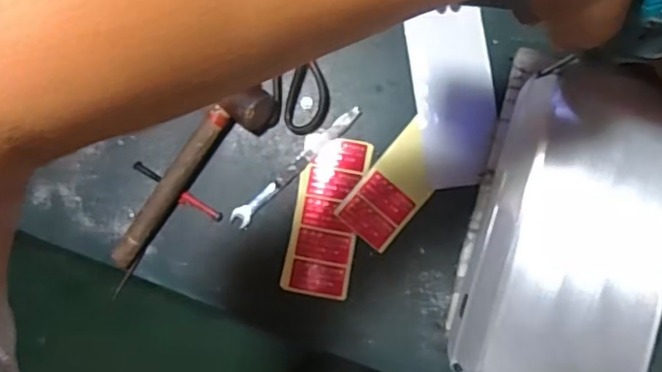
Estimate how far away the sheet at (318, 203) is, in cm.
67.4
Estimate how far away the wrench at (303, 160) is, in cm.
68.9
